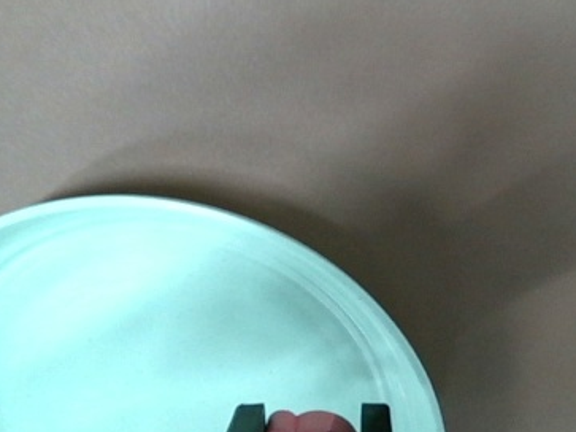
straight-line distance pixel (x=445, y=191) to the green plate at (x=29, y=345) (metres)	0.154
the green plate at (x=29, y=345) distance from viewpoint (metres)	0.226
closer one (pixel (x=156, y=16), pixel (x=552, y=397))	pixel (x=156, y=16)
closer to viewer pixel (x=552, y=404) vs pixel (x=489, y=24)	pixel (x=489, y=24)
